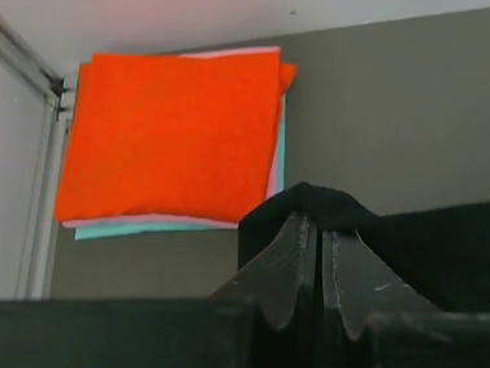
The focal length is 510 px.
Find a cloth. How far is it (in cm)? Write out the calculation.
Position in the image: (173, 137)
Edges: (72, 137), (276, 137)
Size in the image = 276 - 72 = 204 px
True size: about 23.2 cm
Depth = focal length * true size / size in the image = 510 * 23.2 / 204 = 58.0 cm
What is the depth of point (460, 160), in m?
0.56
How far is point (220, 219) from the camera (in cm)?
50.8
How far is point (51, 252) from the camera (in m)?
0.56
